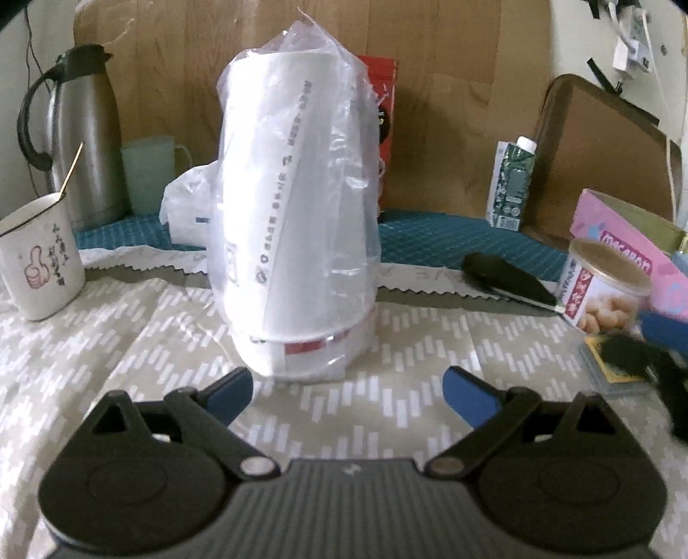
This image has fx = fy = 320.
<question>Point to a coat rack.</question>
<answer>Can't see any coat rack.</answer>
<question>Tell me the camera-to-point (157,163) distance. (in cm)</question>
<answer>Approx. 34.2 centimeters.</answer>
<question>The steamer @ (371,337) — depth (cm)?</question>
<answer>No steamer in this image.</answer>
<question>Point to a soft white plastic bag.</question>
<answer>(189,211)</answer>
